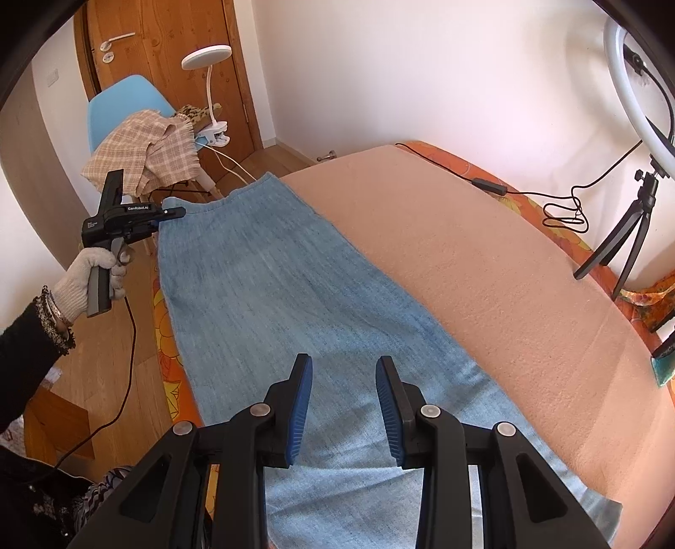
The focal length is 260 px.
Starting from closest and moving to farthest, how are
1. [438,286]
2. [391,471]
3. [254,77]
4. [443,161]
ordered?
[391,471] < [438,286] < [443,161] < [254,77]

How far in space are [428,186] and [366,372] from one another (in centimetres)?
33.5

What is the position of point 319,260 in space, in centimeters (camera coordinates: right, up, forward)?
(-2.3, 3.6, 29.2)

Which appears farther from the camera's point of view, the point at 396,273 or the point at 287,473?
the point at 396,273

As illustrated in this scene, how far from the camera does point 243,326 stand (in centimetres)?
24.2

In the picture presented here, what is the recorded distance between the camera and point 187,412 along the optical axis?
0.653ft

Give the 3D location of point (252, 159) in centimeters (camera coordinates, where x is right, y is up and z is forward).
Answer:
(-51.2, 77.5, 132.8)

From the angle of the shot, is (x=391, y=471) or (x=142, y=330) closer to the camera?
(x=391, y=471)

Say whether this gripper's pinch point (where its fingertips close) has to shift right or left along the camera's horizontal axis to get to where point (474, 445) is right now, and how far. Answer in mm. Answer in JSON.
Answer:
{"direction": "right", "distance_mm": 41}

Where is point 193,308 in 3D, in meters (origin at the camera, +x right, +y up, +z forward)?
(-0.162, -0.018, 0.257)

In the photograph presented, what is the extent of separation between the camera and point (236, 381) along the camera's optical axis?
0.681ft

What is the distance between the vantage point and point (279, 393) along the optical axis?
9.1cm

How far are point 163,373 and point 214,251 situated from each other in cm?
17.0

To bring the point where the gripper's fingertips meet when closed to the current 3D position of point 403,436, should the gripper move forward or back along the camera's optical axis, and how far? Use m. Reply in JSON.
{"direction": "back", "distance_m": 0.058}

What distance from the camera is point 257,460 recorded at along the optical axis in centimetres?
6.0

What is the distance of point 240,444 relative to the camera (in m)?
0.063

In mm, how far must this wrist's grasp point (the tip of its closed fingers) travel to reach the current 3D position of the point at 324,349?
96

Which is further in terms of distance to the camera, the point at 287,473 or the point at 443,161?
the point at 443,161

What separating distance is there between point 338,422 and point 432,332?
11.5 centimetres

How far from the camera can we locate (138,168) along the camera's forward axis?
1.456 feet

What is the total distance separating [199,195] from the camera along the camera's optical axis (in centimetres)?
87.6

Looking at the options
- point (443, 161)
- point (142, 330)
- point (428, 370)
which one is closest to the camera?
point (428, 370)

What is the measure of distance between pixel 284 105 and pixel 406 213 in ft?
3.815

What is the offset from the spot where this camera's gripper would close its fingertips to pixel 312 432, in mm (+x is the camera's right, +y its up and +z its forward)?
(-22, -70, 49)

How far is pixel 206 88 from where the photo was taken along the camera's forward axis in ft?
2.864

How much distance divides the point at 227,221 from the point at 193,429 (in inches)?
13.82

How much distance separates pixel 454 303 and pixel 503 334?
64 mm
